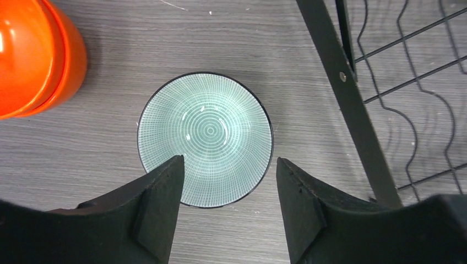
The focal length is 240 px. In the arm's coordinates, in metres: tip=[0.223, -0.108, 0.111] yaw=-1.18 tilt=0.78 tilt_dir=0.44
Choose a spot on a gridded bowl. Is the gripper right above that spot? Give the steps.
Gridded bowl: pixel (205, 123)
Going straight down, the gripper lands at: (234, 146)
Offset right in the picture ~ -0.027 m
Offset up in the picture ~ 0.020 m
Picture right, in the arm's axes = (cos(yaw), sin(yaw)) = (cos(-1.18), sin(-1.18)) = (0.381, -0.925)
Picture up, in the arm's axes = (-sin(yaw), cos(yaw)) = (0.925, 0.381)
Move = offset right * picture right + offset up * picture up = -0.027 * (0.381, -0.925) + 0.020 * (0.925, 0.381) = (0.008, 0.033) m
New position = tip + move = (0.223, -0.108) + (0.008, 0.033) = (0.231, -0.075) m
Length of the move = sqrt(0.008**2 + 0.033**2) = 0.034 m
Lined up (within 0.02 m)? 0.034 >= 0.02, so no
